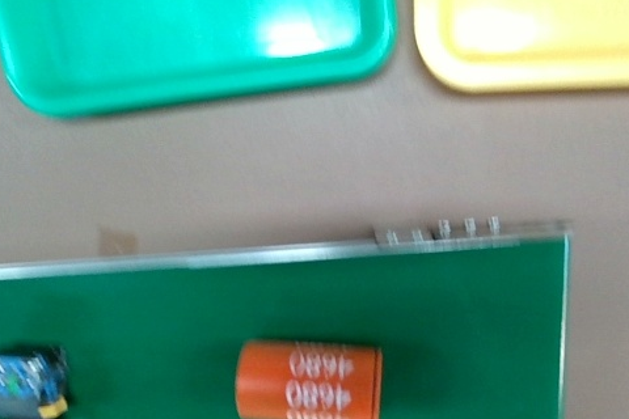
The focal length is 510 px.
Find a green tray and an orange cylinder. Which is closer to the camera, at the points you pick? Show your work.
Green tray: at (110, 36), depth ≈ 33.6 cm
Orange cylinder: at (305, 385), depth ≈ 28.5 cm
Depths: 28.5 < 33.6
Answer: orange cylinder
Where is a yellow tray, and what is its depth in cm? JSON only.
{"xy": [499, 25], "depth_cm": 32.2}
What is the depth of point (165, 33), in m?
0.33
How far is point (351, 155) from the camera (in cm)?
34.8
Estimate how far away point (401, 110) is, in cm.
33.9
